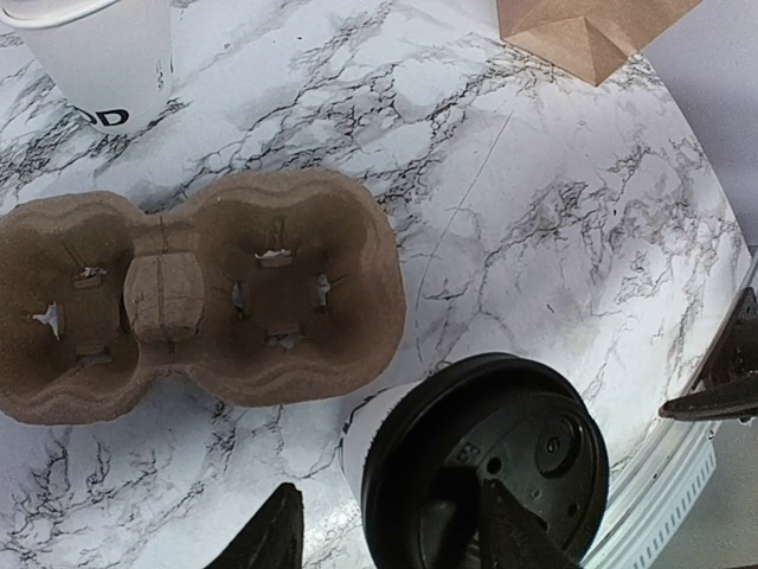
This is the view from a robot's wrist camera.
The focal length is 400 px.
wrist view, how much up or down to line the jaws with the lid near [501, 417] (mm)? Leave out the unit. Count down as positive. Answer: -17
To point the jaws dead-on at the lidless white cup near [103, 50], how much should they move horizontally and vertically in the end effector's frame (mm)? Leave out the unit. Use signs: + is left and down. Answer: 126, -133
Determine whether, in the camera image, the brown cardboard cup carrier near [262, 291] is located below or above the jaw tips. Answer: Above
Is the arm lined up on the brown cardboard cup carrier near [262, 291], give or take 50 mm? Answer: No
